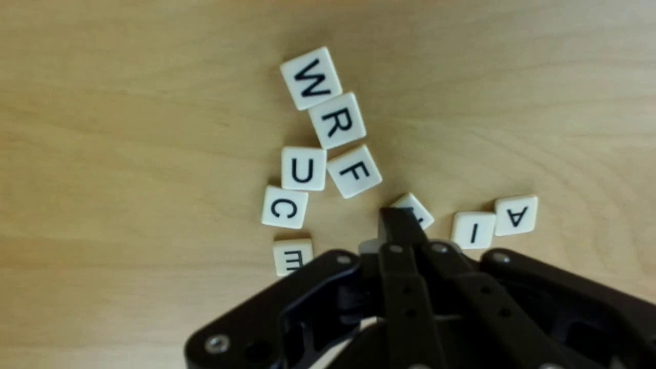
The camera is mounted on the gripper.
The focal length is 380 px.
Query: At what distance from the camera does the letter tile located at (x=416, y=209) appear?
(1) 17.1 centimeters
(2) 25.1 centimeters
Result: 1
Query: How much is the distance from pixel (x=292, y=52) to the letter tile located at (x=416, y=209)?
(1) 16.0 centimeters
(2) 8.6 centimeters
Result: 2
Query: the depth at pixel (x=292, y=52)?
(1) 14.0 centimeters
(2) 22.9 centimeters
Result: 1
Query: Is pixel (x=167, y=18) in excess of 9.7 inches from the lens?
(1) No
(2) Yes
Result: 1
